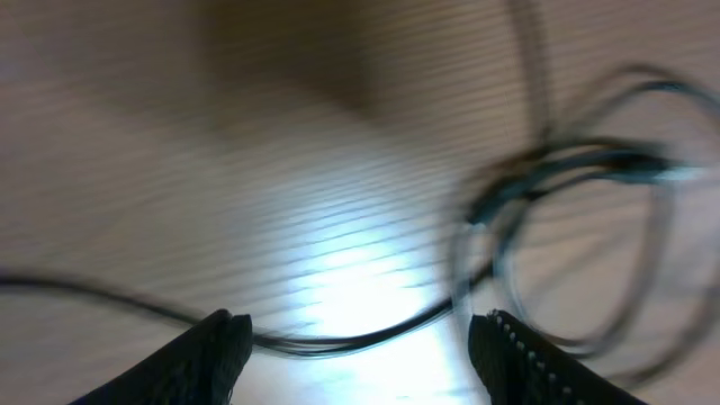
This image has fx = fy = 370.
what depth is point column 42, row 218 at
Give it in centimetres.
Somewhere near 15.4 centimetres.
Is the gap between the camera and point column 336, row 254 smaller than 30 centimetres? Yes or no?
yes
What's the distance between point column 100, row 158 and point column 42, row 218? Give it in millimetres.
My estimate is 37 millimetres.
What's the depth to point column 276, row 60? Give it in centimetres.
About 15.5 centimetres from the camera.
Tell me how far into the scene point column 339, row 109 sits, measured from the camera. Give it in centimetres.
The camera is 16.4 centimetres from point column 339, row 109.
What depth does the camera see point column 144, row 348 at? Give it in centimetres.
Roughly 17.5 centimetres from the viewpoint.
